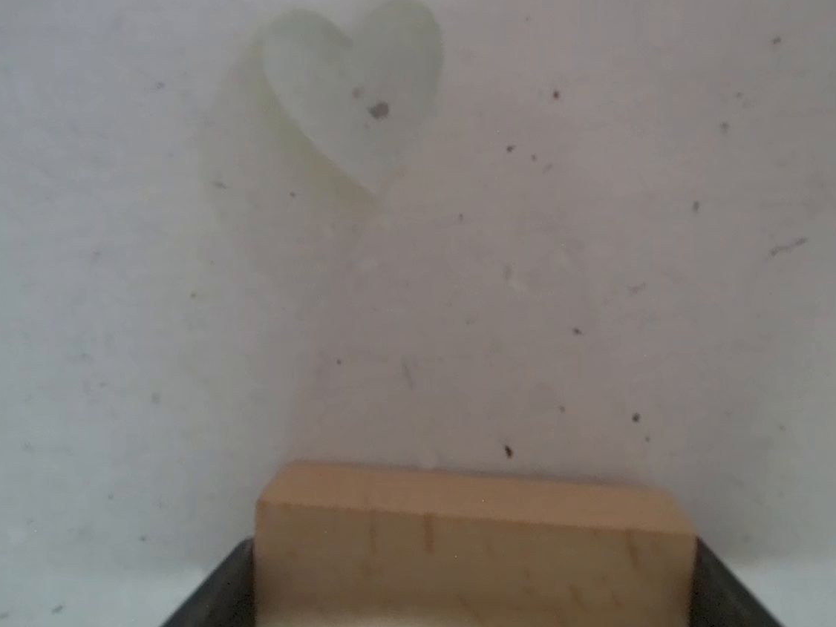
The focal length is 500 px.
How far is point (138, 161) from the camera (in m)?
0.095
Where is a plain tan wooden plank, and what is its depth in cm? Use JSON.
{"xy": [410, 561], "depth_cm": 8.2}
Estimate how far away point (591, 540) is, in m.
0.082
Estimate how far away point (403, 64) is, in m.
0.094
